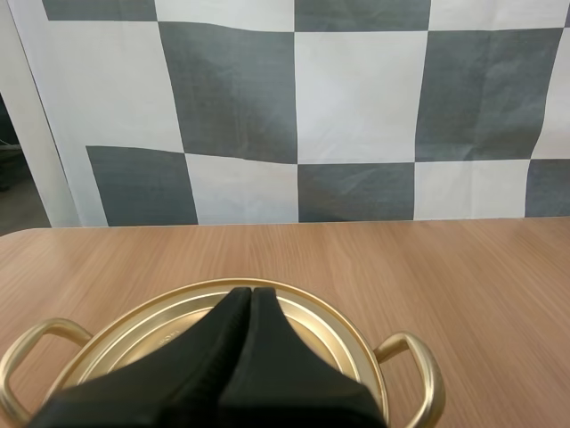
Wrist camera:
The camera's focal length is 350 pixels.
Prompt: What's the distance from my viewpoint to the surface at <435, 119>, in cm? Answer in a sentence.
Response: From where the picture was taken, the surface at <435, 119> is about 43.9cm away.

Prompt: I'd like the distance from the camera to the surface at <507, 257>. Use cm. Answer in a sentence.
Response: The camera depth at the surface at <507, 257> is 39.6cm.

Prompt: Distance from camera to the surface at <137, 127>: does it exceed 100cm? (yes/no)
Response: No.

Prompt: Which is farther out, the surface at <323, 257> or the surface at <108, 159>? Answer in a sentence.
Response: Between the surface at <323, 257> and the surface at <108, 159>, the more distant from the lens is the surface at <108, 159>.

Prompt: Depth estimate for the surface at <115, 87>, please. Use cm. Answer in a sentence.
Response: Measured from the camera, the surface at <115, 87> is 44.2cm away.

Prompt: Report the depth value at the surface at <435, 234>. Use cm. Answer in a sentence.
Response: Seen from the camera, the surface at <435, 234> lies at a depth of 44.1cm.

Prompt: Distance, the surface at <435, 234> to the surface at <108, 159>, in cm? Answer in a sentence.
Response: Measured in 3D, the distance from the surface at <435, 234> to the surface at <108, 159> is 45.9cm.

